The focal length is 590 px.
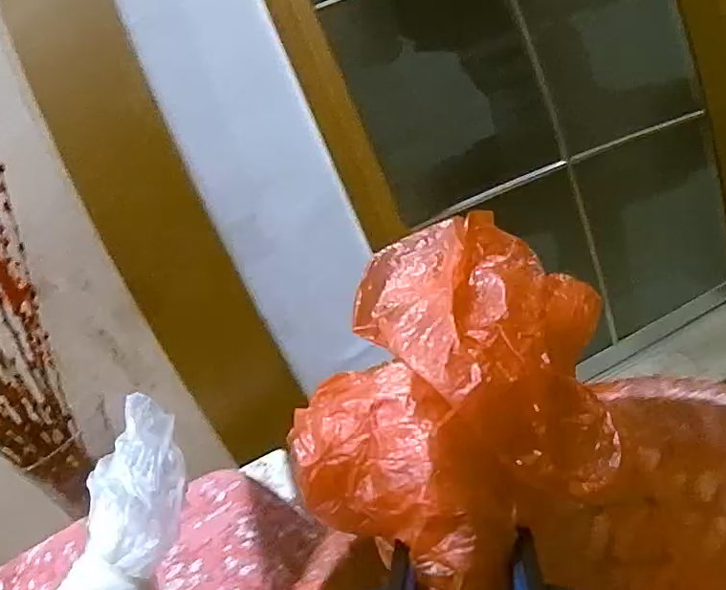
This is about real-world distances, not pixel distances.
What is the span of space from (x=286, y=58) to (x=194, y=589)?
0.727 meters

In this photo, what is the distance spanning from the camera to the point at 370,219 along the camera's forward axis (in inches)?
35.15

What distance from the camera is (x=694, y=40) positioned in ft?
3.912

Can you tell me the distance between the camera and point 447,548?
9.7 centimetres

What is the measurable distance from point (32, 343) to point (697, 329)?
1.513 m

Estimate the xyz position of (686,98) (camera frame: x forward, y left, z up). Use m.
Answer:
(1.266, -0.775, 0.535)

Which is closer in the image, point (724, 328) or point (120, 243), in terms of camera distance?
point (120, 243)

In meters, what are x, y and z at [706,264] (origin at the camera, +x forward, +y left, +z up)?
(1.405, -0.918, 0.116)

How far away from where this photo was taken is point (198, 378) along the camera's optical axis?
0.903 meters

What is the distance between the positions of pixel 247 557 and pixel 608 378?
1268mm

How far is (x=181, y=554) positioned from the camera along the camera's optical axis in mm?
334

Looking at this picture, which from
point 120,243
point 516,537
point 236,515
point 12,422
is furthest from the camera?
point 120,243

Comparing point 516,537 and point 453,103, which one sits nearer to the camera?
point 516,537

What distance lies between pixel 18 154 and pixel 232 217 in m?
0.362

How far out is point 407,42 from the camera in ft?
3.686

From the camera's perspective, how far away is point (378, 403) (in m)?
0.122

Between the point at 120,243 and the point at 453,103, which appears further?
the point at 453,103

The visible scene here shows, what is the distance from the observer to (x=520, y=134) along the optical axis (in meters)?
1.222

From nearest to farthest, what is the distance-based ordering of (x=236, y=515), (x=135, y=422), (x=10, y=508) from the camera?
1. (x=135, y=422)
2. (x=236, y=515)
3. (x=10, y=508)

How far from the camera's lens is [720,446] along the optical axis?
0.242m

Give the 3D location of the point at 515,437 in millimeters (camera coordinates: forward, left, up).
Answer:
(109, -29, -27)

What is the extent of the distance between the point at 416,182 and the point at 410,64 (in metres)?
0.250

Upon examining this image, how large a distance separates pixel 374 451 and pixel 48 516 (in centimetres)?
107.9
